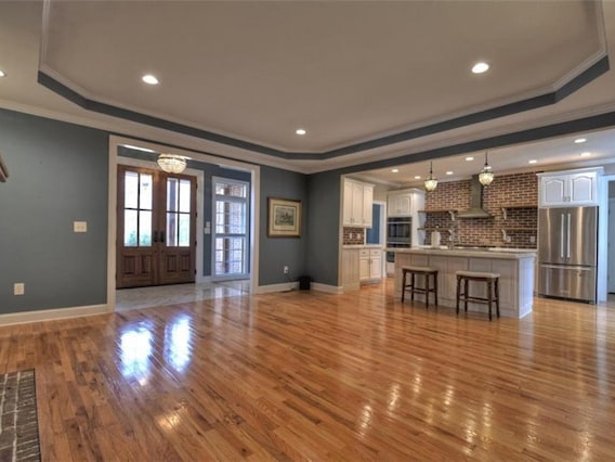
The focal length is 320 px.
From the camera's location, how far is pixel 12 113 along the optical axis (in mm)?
3849

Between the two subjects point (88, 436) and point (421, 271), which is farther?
point (421, 271)

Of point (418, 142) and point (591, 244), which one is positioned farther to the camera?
point (591, 244)

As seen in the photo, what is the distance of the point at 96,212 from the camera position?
4.43 metres

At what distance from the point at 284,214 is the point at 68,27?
14.8ft

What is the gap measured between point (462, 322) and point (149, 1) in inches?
184

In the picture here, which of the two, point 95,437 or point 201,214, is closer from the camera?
point 95,437

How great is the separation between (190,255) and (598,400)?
7120 millimetres

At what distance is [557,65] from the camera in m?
2.81

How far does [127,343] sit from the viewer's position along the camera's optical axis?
131 inches

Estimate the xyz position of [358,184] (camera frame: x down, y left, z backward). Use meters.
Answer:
(-1.02, -1.15, -6.98)

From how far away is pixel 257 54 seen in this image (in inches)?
112

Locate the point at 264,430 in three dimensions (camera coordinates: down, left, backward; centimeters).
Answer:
(116, 25, -186)

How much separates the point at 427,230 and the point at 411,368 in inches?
248

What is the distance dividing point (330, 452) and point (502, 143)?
4.27m

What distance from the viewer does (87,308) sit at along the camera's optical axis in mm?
4356

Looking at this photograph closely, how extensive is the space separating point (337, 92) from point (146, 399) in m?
3.36

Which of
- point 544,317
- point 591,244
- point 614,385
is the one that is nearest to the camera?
point 614,385

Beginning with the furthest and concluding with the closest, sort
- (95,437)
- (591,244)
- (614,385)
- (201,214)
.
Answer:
(201,214) > (591,244) > (614,385) > (95,437)

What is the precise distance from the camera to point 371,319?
4.34 meters

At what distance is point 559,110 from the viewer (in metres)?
3.40

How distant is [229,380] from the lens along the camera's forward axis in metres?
2.49

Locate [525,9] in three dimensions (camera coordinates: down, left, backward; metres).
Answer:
(-1.53, -1.51, -2.13)
